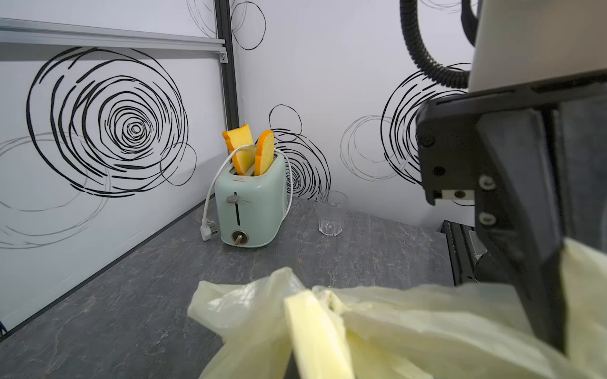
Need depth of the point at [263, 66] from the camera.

approximately 75 centimetres

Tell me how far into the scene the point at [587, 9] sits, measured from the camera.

approximately 7 centimetres

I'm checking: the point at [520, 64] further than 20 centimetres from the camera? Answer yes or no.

no

